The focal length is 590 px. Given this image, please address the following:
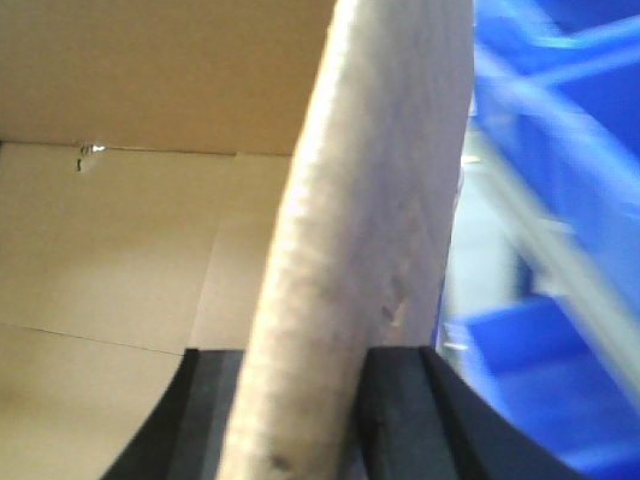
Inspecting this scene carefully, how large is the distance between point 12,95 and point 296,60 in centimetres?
18.0

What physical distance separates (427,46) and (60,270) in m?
0.31

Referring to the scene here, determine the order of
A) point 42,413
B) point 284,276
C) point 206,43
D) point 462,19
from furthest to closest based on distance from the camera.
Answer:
point 42,413, point 206,43, point 462,19, point 284,276

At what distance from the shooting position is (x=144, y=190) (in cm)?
37.2

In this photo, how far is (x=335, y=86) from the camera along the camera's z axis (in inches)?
3.39

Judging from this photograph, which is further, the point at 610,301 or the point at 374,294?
the point at 610,301

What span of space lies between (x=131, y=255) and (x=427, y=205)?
0.819ft

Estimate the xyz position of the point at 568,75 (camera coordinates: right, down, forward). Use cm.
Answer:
(25.1, -16.7, 61.7)

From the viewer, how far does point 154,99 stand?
32.1cm

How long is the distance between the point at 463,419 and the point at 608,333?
596 mm

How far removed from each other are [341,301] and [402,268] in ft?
0.16

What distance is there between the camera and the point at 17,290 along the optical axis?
0.37 metres

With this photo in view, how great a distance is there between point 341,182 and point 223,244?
0.27 metres

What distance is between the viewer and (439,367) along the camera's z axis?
0.10 m

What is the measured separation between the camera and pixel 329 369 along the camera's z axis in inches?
3.31

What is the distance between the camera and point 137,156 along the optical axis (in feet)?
1.26

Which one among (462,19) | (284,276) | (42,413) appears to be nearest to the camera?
(284,276)

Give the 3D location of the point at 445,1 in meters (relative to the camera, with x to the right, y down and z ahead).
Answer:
(0.028, -0.053, 0.135)

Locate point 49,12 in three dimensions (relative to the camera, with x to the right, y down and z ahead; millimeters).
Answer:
(-122, -103, 270)

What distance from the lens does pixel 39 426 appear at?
337 mm

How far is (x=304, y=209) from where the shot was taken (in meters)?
0.08

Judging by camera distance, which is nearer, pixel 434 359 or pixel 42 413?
pixel 434 359

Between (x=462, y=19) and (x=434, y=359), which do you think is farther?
(x=462, y=19)
